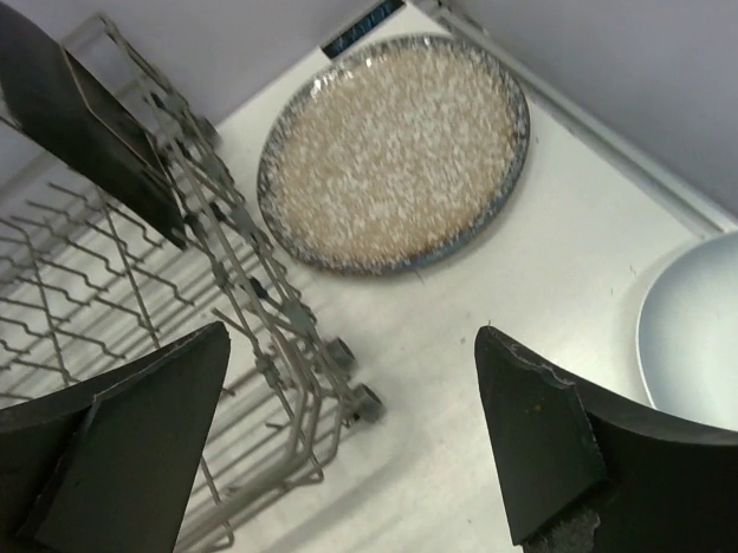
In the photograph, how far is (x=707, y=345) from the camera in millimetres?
316

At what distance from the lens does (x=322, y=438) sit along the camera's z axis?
0.382 meters

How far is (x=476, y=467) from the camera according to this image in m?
0.344

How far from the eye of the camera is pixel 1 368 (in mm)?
517

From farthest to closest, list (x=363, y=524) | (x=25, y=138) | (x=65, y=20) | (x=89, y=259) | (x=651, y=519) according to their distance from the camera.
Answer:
(x=89, y=259) → (x=25, y=138) → (x=65, y=20) → (x=363, y=524) → (x=651, y=519)

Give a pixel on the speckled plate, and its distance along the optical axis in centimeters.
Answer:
[394, 149], 46.4 centimeters

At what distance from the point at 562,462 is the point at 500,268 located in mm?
317

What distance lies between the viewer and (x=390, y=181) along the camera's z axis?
45.2 centimetres

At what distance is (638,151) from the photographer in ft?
1.358

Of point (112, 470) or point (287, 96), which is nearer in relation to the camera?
point (112, 470)

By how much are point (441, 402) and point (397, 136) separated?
263 millimetres

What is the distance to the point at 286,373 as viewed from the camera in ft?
1.320

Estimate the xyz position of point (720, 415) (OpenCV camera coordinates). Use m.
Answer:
(0.233, 0.092, 0.301)

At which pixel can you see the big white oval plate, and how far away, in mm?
[701,326], 320 mm

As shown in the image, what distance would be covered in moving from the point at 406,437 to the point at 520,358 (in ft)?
0.911

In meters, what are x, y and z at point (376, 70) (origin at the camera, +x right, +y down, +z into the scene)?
(0.008, -0.225, 0.508)

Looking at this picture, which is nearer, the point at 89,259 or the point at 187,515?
the point at 187,515

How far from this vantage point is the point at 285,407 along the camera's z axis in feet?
1.281

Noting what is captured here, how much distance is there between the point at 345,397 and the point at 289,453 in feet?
0.245
